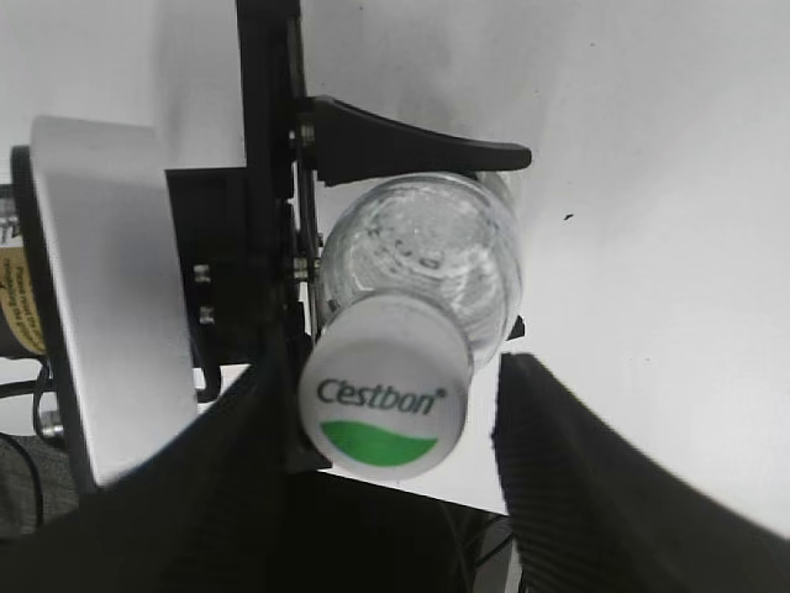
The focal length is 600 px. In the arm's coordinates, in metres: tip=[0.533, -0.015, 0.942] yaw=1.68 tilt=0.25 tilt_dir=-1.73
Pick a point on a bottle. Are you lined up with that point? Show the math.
Bottle: at (421, 274)
Spot straight below the gripper: (392, 401)
Error right in the image ≈ -0.002 m
Error up in the image ≈ 0.009 m
Image right, in the arm's axes = (cos(yaw), sin(yaw)) = (cos(1.68), sin(1.68)) = (-0.109, 0.994)
Image up, in the arm's axes = (-sin(yaw), cos(yaw)) = (-0.994, -0.109)
Move = error right × image right + error up × image up = -0.002 × (-0.109, 0.994) + 0.009 × (-0.994, -0.109) = (-0.009, -0.003) m
Target = tip + move = (0.533, -0.015) + (-0.009, -0.003) = (0.524, -0.018) m
Distance to move = √((-0.009)² + (-0.003)²) = 0.009 m
Lined up (within 0.02 m)? 0.009 < 0.02, so yes
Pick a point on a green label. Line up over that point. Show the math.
Green label: at (365, 444)
Spot straight below the gripper: (392, 401)
Error right in the image ≈ -0.002 m
Error up in the image ≈ -0.003 m
Image right, in the arm's axes = (cos(yaw), sin(yaw)) = (cos(1.68), sin(1.68)) = (-0.109, 0.994)
Image up, in the arm's axes = (-sin(yaw), cos(yaw)) = (-0.994, -0.109)
Move = error right × image right + error up × image up = -0.002 × (-0.109, 0.994) + (-0.003) × (-0.994, -0.109) = (0.003, -0.002) m
Target = tip + move = (0.533, -0.015) + (0.003, -0.002) = (0.536, -0.017) m
Distance to move = √(0.003² + (-0.002)²) = 0.004 m
Lined up to begin with (within 0.02 m)? 0.004 < 0.02, so yes
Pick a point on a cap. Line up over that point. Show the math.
Cap: at (388, 371)
Spot straight below the gripper: (392, 401)
Error right in the image ≈ 0.001 m
Error up in the image ≈ 0.012 m
Image right, in the arm's axes = (cos(yaw), sin(yaw)) = (cos(1.68), sin(1.68)) = (-0.109, 0.994)
Image up, in the arm's axes = (-sin(yaw), cos(yaw)) = (-0.994, -0.109)
Move = error right × image right + error up × image up = 0.001 × (-0.109, 0.994) + 0.012 × (-0.994, -0.109) = (-0.012, 0.000) m
Target = tip + move = (0.533, -0.015) + (-0.012, 0.000) = (0.521, -0.015) m
Distance to move = √((-0.012)² + 0.000²) = 0.012 m
Lined up to begin with (within 0.02 m)? 0.012 < 0.02, so yes
